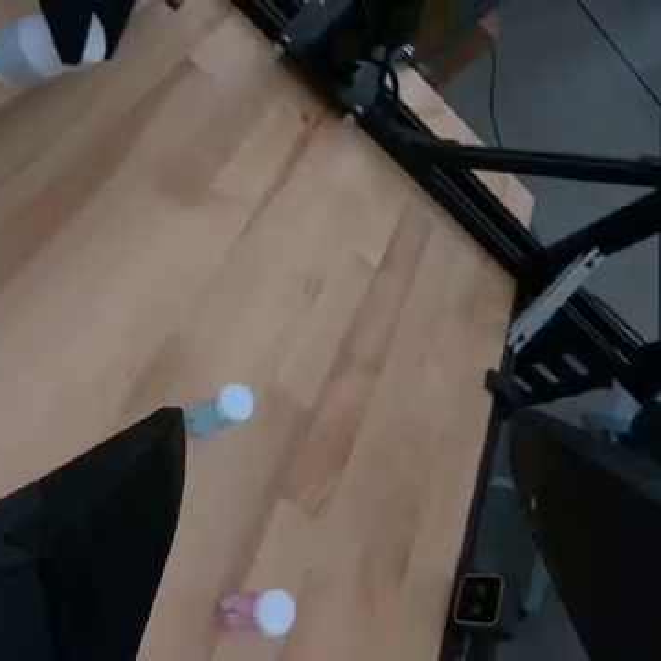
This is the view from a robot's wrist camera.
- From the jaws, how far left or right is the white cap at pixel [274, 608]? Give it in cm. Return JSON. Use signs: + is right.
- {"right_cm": -2.7}
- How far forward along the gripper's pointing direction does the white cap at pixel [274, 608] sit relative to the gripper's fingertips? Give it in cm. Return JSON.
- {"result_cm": 18.7}
